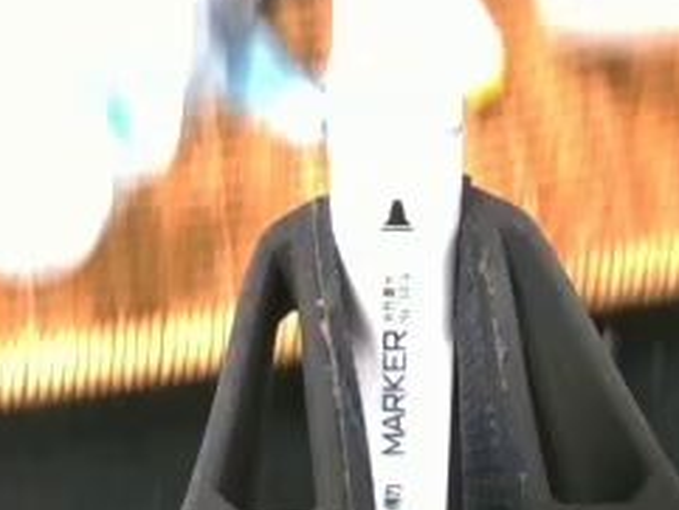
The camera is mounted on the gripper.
How far into the scene is the surface at (553, 370), counting from the camera? Answer: 0.092 m
I'd like the distance from the camera to the surface at (595, 69). Answer: 0.275 m
I'm trying to figure out how much farther back the surface at (550, 38) is than the surface at (57, 116). Any idea? Answer: 0.086 m
